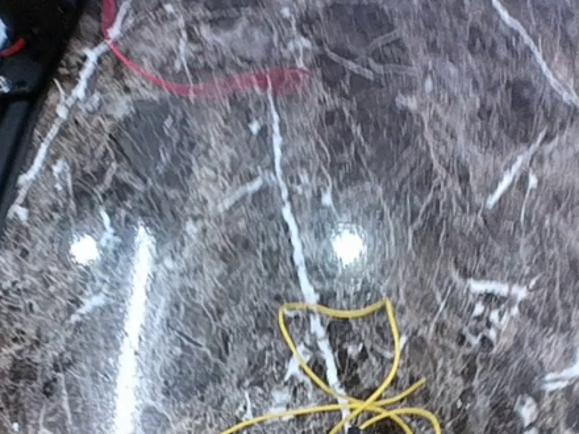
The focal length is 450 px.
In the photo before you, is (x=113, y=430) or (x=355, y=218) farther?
(x=355, y=218)

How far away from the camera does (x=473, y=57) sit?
0.320 metres

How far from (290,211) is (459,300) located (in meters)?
0.110

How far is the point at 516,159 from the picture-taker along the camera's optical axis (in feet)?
0.906

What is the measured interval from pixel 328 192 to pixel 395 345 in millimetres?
98

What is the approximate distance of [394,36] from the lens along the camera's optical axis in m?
0.331

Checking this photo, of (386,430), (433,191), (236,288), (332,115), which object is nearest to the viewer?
(386,430)

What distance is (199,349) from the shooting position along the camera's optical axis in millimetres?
230

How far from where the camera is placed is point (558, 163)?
0.274 meters

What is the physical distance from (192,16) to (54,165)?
17.2 centimetres

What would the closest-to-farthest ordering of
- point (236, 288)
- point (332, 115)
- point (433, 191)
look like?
point (236, 288) → point (433, 191) → point (332, 115)

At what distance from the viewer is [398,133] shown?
0.944 feet

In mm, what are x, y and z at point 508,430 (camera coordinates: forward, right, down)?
(203, 119, 111)

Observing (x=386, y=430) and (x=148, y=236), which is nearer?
(x=386, y=430)

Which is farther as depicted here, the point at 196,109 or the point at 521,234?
the point at 196,109

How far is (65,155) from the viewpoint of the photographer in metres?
0.292

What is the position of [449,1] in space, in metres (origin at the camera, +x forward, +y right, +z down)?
(0.352, 0.144, -0.188)

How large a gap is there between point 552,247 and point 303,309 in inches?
6.25

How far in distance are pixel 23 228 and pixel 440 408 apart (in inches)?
11.01

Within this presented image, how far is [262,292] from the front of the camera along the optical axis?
0.798 ft

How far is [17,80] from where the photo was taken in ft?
1.051

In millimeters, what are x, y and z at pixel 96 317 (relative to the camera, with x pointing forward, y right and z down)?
(238, -110, 58)

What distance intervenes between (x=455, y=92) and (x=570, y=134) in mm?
92
